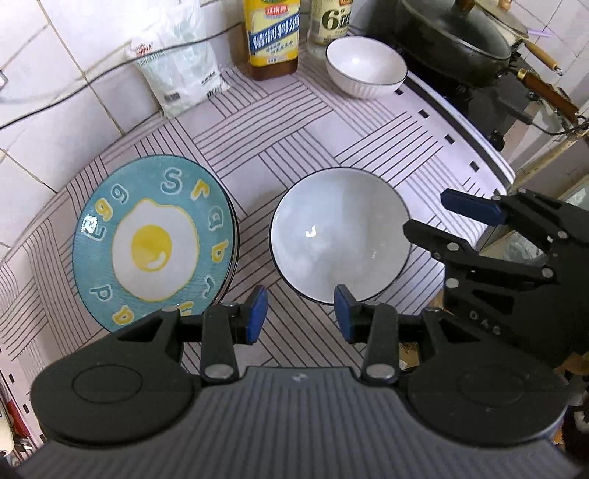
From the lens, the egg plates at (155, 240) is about 10.9 in away.
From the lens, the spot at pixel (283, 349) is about 10.2 in away.
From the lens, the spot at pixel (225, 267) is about 9.7 in away.
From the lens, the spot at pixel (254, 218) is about 12.1 in away.
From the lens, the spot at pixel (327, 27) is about 13.3 in away.
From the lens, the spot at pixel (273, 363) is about 10.0 in away.
